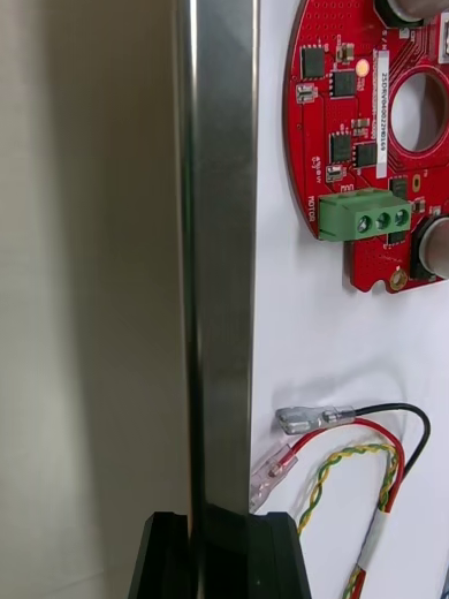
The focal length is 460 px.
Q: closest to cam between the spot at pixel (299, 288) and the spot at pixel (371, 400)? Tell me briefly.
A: The spot at pixel (299, 288) is closer to the camera.
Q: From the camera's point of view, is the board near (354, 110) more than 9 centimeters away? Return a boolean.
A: True
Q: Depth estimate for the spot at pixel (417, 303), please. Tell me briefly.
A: Estimated at 17.2 centimeters.
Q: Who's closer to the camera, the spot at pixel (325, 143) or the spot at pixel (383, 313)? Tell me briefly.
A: I'd say the spot at pixel (325, 143).
